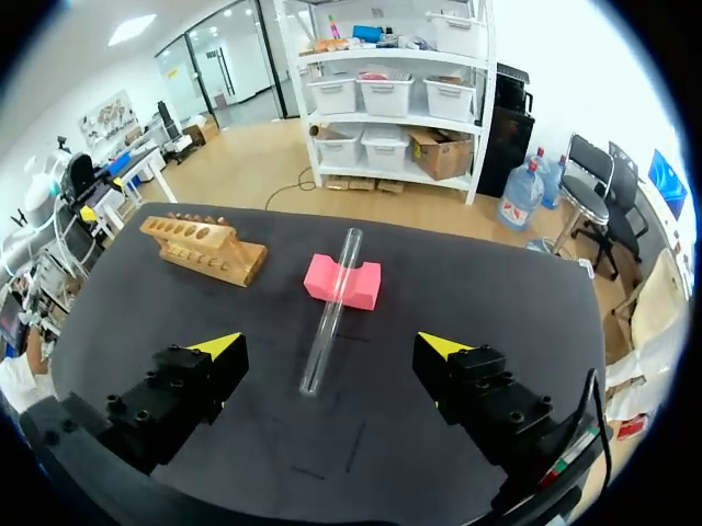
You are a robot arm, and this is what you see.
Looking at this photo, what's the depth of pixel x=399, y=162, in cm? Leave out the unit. 140.2
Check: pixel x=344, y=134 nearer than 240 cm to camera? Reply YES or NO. YES.
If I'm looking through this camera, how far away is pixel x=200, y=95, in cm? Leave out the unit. 299.6
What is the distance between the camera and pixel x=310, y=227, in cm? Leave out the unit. 36.7
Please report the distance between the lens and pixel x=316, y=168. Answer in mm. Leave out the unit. 1647
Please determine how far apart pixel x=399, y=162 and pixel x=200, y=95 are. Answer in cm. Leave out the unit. 411.5
